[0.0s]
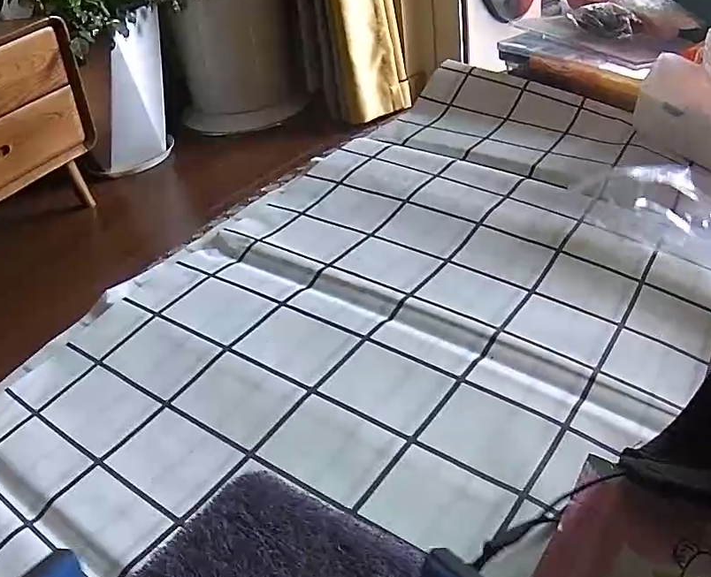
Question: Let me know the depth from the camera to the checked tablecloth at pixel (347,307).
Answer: 12.4 inches

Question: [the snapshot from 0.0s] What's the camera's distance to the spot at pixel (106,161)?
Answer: 61.4 inches

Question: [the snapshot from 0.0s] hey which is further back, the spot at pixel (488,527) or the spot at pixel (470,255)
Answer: The spot at pixel (470,255)

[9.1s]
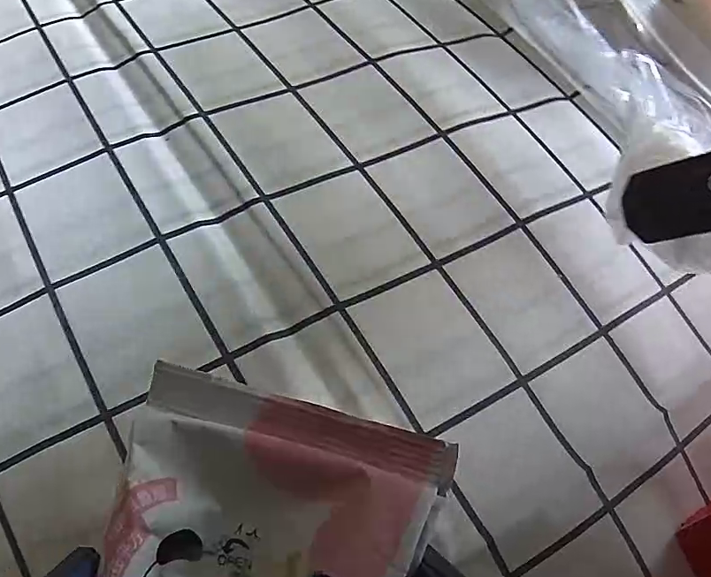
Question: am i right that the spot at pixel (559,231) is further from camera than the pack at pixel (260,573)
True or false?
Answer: True

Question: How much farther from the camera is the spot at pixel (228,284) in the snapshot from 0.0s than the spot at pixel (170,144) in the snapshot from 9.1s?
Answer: 4.0 inches

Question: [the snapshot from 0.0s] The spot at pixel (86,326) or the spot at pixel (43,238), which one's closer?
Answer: The spot at pixel (86,326)

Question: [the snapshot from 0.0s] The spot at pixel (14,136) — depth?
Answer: 49.5 inches

